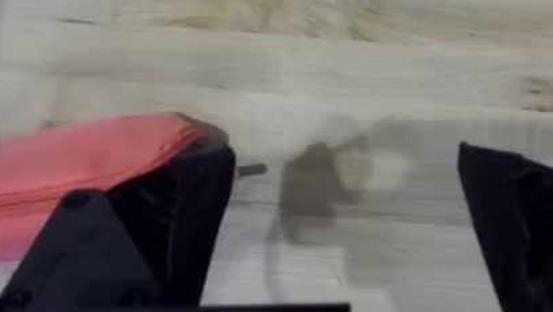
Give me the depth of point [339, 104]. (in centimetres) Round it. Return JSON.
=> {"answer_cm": 38}
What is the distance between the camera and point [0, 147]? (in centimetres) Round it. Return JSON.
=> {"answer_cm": 35}
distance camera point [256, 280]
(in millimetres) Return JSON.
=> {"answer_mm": 383}
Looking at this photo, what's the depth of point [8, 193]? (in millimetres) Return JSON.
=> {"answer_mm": 317}
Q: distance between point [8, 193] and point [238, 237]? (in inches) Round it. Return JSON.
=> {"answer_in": 6}
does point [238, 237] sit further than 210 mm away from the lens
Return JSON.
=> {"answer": true}
